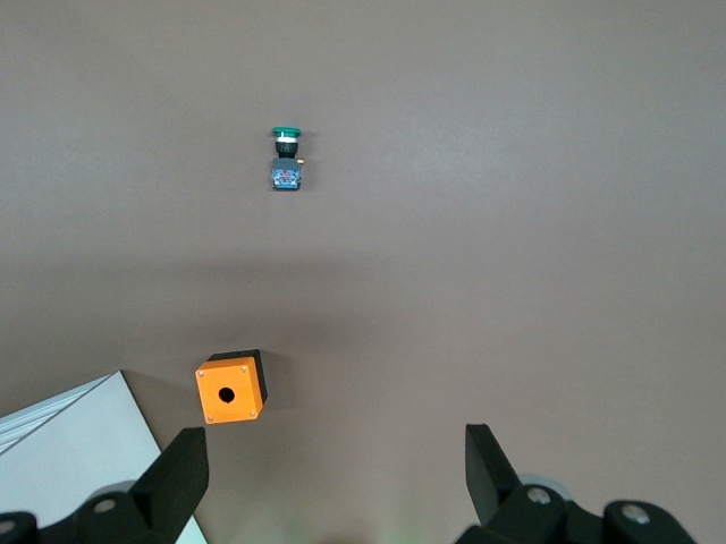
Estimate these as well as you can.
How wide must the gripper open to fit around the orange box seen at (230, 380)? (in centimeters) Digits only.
8.6
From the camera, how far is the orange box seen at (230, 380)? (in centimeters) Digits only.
59.0
